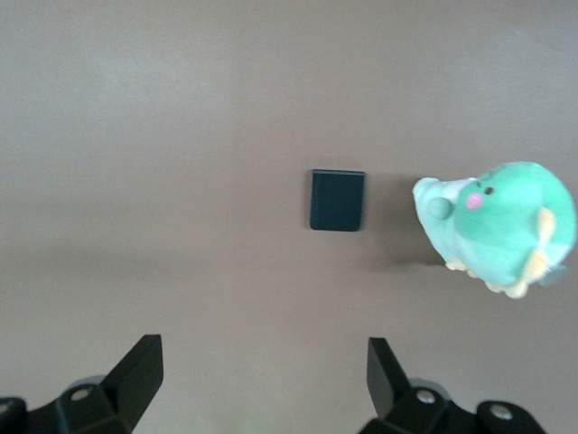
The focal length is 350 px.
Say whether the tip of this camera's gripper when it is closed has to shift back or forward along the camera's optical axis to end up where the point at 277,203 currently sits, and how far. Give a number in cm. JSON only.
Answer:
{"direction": "forward", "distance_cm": 33.7}

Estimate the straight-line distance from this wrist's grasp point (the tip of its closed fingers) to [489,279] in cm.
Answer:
29.1

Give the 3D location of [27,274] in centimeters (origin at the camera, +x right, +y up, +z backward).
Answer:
(-41.4, -8.8, -54.3)

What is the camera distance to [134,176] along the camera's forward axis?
0.50m

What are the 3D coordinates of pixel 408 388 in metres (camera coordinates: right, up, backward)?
(0.038, -0.056, -0.114)

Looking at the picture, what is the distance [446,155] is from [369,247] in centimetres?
16.4

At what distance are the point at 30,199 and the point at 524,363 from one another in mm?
797

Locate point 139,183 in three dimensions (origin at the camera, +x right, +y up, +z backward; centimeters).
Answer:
(-21.9, 5.0, -50.2)

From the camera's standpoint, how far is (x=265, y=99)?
0.47 metres

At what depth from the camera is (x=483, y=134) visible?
0.47 m

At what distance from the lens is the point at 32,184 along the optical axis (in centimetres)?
50.8

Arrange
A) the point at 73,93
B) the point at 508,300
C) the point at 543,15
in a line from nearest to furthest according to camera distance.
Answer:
the point at 543,15 → the point at 73,93 → the point at 508,300

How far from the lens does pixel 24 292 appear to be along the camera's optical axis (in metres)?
0.55

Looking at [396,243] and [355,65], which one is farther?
[396,243]

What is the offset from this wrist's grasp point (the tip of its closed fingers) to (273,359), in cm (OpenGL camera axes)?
(-1.8, -16.8, -39.9)

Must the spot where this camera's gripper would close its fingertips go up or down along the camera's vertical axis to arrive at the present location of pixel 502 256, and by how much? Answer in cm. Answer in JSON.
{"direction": "up", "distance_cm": 2.4}

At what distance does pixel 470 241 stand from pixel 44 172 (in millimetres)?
567

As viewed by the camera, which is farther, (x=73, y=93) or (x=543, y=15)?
(x=73, y=93)

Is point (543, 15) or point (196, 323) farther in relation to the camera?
point (196, 323)

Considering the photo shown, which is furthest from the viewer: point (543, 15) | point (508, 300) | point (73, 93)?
point (508, 300)

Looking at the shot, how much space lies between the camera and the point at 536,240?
30.9 centimetres

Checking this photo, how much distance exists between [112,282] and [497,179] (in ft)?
1.76

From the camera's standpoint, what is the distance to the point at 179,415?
598 mm

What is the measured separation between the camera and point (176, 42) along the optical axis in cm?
45.4

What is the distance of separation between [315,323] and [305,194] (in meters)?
0.20

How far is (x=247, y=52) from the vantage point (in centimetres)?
45.4

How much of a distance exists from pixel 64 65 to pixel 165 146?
6.67 inches
